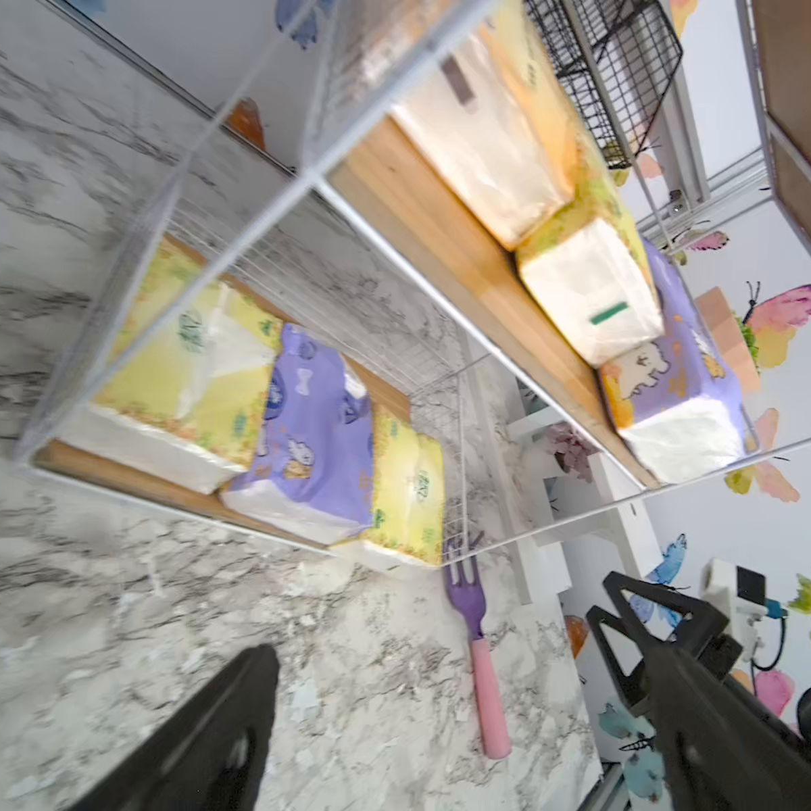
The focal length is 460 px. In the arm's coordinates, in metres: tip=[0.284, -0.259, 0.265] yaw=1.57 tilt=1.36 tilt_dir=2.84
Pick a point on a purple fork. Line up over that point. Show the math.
Purple fork: at (466, 595)
Going straight down, the gripper lands at: (7, 772)
Offset right in the image ~ 0.332 m
Offset up in the image ~ 0.177 m
Image right, in the arm's axes = (cos(yaw), sin(yaw)) = (cos(1.57), sin(1.57)) = (0.001, 1.000)
Image up, in the arm's axes = (-sin(yaw), cos(yaw)) = (-1.000, 0.001)
Move = offset right * image right + offset up * image up = 0.332 * (0.001, 1.000) + 0.177 * (-1.000, 0.001) = (-0.177, 0.332) m
Target = tip + move = (0.284, -0.259) + (-0.177, 0.332) = (0.107, 0.073) m
Length of the move = sqrt((-0.177)**2 + 0.332**2) = 0.376 m
Lined up already (within 0.02 m)? 0.376 >= 0.02, so no
